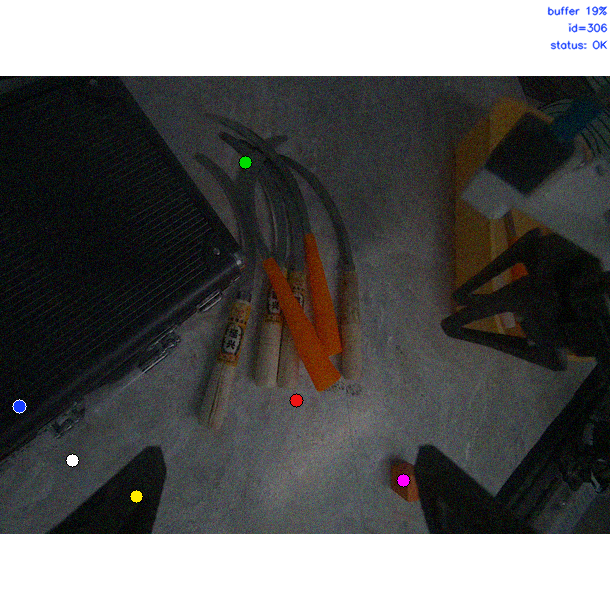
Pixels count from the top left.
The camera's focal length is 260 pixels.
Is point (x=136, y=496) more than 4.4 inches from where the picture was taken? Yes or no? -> no
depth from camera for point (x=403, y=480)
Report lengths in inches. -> 12.8 inches
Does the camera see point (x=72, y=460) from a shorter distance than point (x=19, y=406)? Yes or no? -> no
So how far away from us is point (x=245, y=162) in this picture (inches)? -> 12.4 inches
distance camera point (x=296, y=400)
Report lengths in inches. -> 12.1 inches
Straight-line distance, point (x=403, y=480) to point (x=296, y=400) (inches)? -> 6.5 inches
